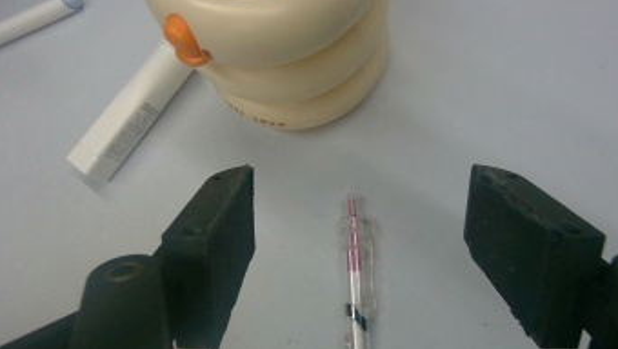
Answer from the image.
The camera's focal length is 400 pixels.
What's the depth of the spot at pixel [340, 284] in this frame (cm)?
roughly 19.8 cm
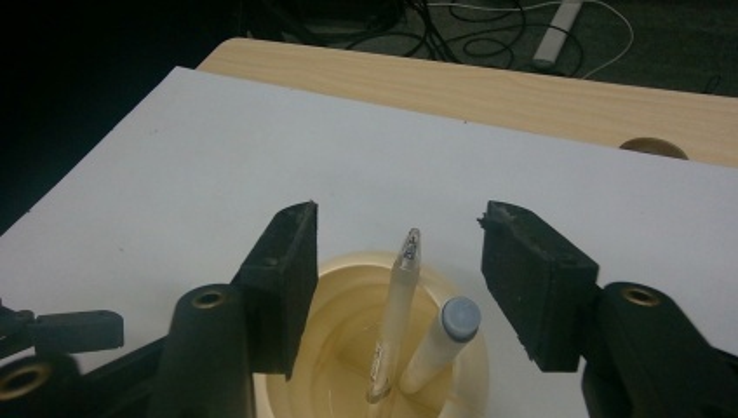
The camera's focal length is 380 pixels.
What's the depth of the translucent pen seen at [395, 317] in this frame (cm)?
roughly 15.9 cm
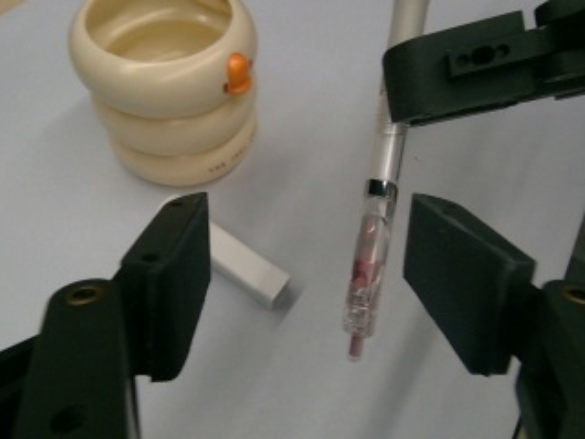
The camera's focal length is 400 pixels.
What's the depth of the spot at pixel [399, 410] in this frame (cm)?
roughly 21.4 cm
